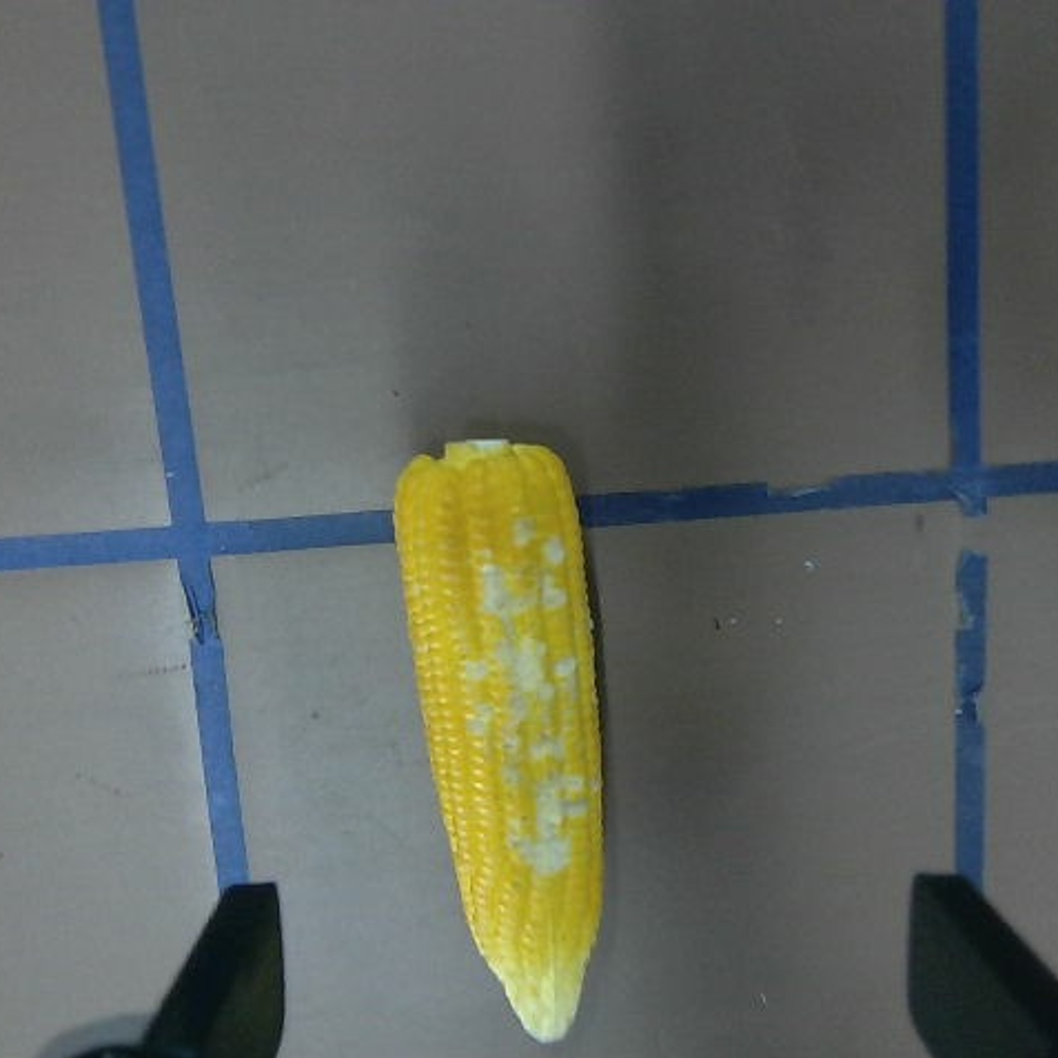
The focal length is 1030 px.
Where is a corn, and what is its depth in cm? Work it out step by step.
Location: (484, 520)
Edge pixels: (431, 753), (598, 729)
Span in pixels = √((598 - 431)² + (753 - 729)²) = 169 px
Physical span ≈ 4.7 cm
Depth = focal length · physical span / span in pixels = 1030 · 4.7 / 169 = 28.6 cm
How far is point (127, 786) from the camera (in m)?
0.323
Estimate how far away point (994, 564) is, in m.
0.322
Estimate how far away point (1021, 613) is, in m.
0.325
